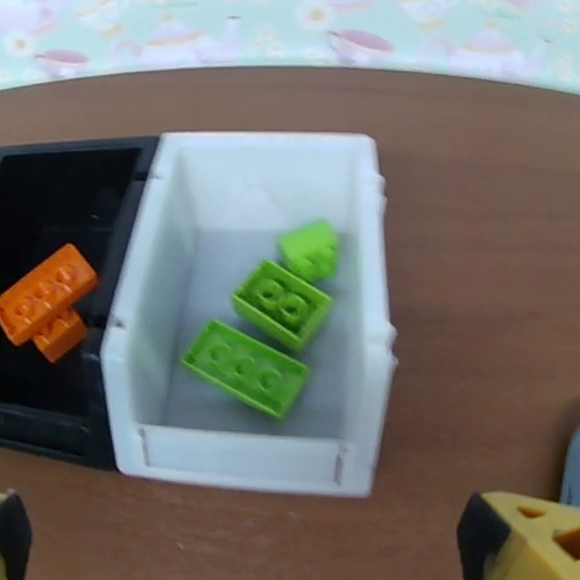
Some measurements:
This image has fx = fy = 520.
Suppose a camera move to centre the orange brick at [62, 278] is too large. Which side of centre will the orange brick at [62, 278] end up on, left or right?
Right
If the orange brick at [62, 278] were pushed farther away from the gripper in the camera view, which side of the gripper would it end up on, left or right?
Left
